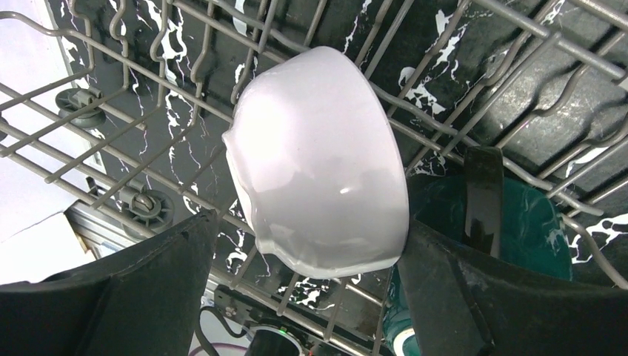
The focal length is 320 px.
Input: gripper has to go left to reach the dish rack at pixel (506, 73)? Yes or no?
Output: No.
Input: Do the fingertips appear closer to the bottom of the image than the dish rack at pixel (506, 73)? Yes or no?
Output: Yes.
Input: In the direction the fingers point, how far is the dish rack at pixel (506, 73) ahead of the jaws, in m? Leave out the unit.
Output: 0.051
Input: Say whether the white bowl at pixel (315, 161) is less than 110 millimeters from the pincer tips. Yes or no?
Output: Yes.
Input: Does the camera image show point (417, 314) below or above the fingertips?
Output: Below.
